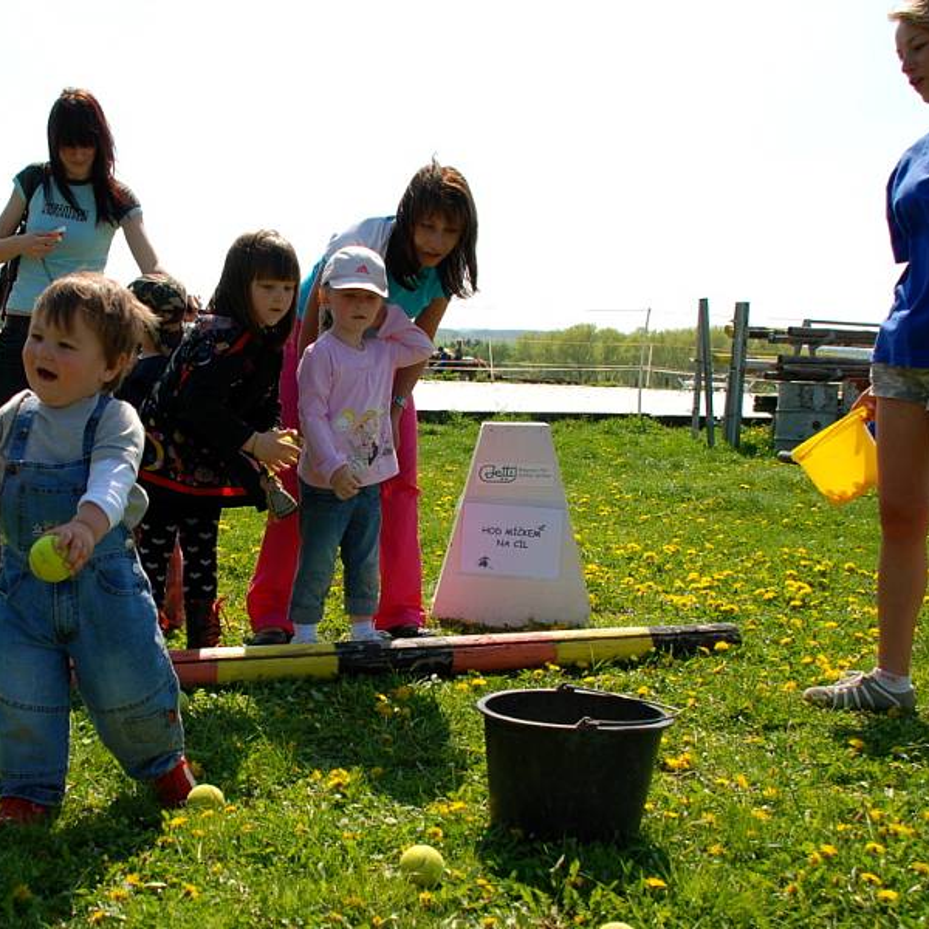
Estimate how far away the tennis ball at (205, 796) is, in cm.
310.5
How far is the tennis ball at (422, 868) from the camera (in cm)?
270.5
